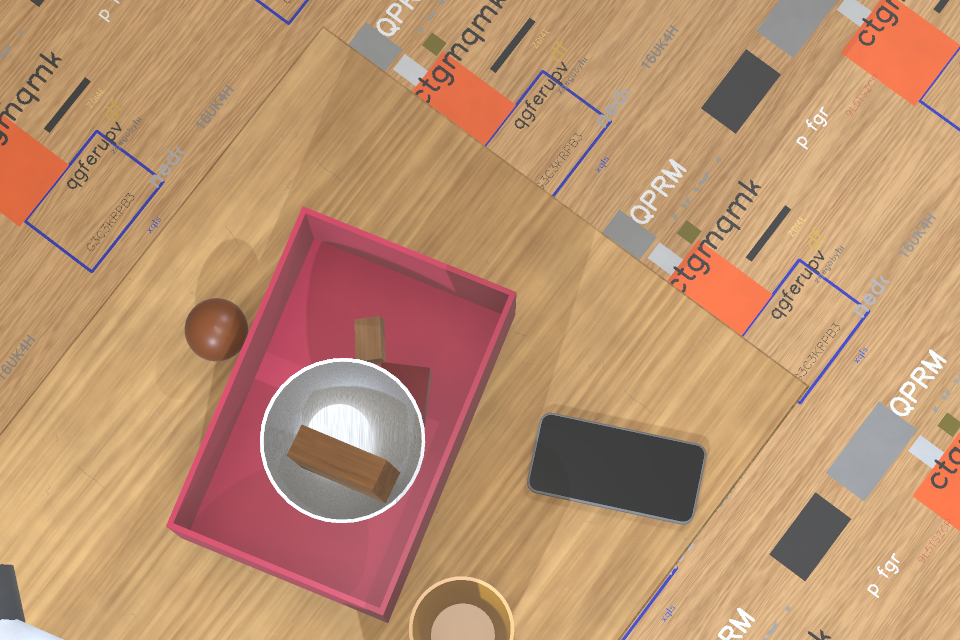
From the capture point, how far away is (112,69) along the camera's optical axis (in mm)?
3412

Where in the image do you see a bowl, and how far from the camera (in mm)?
(351, 418), 2459 mm

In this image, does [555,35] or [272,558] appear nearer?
[272,558]

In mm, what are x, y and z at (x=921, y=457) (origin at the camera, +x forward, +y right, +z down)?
(3331, 524, 163)

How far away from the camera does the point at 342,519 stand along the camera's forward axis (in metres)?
2.415

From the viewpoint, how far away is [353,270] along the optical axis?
2.539m

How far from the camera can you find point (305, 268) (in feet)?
8.333

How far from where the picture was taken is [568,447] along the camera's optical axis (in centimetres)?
250.7

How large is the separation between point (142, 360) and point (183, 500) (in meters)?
0.188

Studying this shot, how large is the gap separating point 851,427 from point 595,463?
89.9 cm

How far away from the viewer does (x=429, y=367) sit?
252.5 centimetres

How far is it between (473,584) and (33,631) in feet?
1.669

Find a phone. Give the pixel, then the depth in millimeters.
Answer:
(616, 468), 2504 millimeters

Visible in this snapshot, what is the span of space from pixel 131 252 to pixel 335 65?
86.6 cm

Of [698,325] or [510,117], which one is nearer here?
[698,325]

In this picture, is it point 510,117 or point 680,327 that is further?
point 510,117

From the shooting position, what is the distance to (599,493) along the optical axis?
2.500m

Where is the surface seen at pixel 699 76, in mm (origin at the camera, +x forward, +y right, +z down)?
(3407, 267, -296)

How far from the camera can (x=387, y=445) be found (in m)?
2.459
